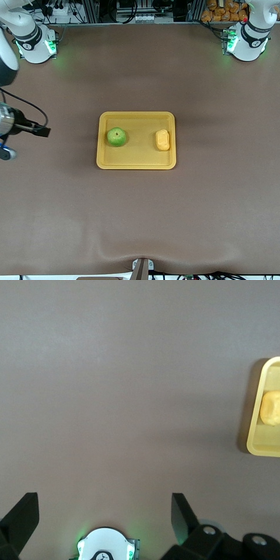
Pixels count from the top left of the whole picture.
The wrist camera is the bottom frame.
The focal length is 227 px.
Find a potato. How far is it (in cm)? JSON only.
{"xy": [273, 408], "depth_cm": 56.2}
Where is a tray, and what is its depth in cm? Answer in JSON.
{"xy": [253, 446], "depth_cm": 61.6}
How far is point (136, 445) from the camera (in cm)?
64.9
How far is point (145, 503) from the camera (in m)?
0.69
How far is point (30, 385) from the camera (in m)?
0.63
